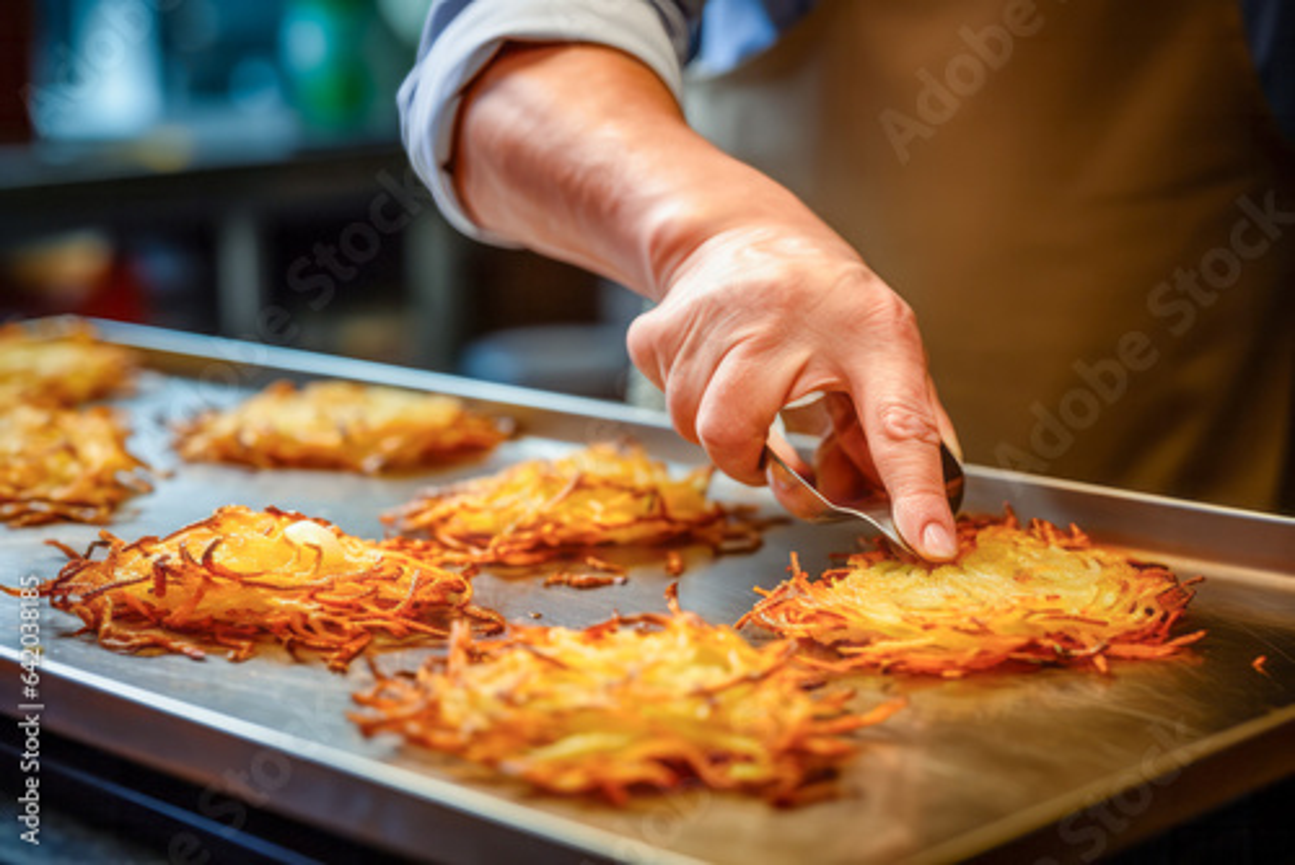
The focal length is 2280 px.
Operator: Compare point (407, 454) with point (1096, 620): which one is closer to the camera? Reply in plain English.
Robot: Weighing point (407, 454) against point (1096, 620) for camera distance, the nearer is point (1096, 620).
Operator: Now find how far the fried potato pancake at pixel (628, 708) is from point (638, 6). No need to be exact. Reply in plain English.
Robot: The 3D distance between point (638, 6) and the fried potato pancake at pixel (628, 708) comes to 351 mm.
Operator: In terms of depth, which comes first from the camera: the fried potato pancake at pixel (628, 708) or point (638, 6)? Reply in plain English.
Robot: The nearer to the camera, of the fried potato pancake at pixel (628, 708) and point (638, 6), is the fried potato pancake at pixel (628, 708).
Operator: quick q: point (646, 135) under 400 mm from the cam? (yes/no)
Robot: No.
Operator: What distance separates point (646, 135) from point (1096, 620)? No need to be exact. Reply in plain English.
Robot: The distance of point (646, 135) from point (1096, 620) is about 236 mm.
